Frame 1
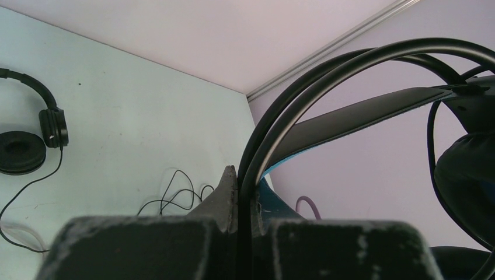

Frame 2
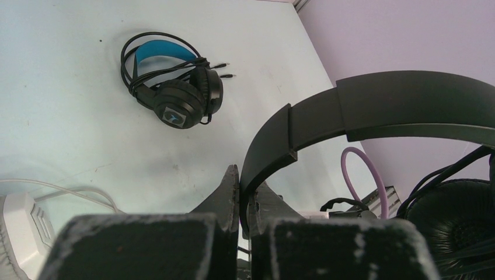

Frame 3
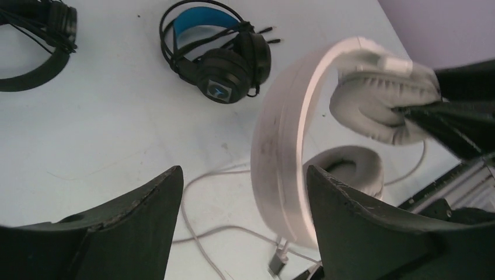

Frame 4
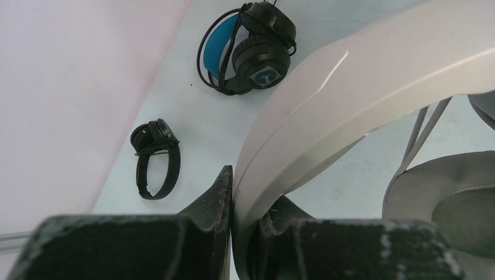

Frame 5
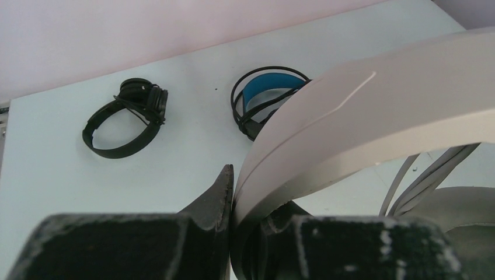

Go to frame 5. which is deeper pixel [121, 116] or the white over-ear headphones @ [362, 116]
pixel [121, 116]
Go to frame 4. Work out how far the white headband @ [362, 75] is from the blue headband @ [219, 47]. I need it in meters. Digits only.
0.520
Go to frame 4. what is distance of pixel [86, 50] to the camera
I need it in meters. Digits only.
0.522
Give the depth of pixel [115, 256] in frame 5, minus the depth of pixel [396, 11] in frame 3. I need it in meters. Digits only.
-0.699
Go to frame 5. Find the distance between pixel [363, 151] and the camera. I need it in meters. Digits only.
0.060
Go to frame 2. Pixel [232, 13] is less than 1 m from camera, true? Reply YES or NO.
YES.
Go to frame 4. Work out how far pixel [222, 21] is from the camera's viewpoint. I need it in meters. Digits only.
0.561
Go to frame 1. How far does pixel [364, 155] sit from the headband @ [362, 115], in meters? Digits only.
0.805
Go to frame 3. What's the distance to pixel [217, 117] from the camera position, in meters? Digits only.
0.477
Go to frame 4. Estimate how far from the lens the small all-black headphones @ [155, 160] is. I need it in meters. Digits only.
0.605
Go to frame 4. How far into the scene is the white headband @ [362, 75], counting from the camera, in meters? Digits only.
0.066
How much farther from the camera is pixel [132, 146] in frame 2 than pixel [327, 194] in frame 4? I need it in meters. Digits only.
0.073
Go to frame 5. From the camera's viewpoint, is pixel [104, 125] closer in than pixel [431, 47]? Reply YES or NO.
NO.
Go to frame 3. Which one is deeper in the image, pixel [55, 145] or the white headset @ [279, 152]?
pixel [55, 145]
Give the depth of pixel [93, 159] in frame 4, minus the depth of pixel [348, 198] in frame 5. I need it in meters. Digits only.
0.202
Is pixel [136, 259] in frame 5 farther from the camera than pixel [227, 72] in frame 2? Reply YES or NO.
NO.
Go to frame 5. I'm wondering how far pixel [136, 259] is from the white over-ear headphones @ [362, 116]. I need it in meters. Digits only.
0.058
